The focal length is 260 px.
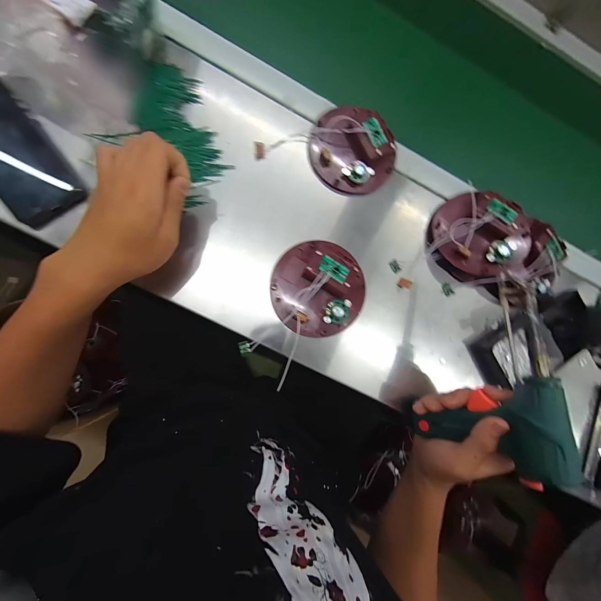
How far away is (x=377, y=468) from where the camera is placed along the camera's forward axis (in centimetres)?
63.7

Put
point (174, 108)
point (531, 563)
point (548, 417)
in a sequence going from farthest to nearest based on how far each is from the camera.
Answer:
point (531, 563), point (174, 108), point (548, 417)

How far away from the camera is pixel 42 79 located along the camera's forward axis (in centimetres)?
32.3

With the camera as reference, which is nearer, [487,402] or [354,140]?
[487,402]

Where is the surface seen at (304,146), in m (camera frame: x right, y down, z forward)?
(0.006, -0.209, 0.355)

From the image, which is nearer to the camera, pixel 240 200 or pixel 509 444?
pixel 509 444

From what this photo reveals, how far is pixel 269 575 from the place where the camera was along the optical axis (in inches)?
7.18

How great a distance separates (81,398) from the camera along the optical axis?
0.667 metres

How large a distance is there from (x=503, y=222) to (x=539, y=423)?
24.3 centimetres

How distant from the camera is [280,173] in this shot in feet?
1.184

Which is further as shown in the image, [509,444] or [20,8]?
[20,8]

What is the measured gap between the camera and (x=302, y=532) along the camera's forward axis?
231 mm

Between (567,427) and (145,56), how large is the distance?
1.941ft

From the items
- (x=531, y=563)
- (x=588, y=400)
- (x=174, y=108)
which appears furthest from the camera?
(x=531, y=563)

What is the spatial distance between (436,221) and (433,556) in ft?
1.393

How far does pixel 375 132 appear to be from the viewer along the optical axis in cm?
34.8

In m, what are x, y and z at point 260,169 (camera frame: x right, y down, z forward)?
(-0.053, -0.177, 0.355)

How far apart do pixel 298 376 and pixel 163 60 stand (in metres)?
0.505

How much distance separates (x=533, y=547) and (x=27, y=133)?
4.328ft

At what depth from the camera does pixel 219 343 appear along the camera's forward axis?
44.3 cm

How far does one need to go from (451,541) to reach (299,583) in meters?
0.627

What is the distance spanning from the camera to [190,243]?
336mm

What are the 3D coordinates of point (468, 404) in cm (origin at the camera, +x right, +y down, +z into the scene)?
(18.2, 11.2, 28.4)
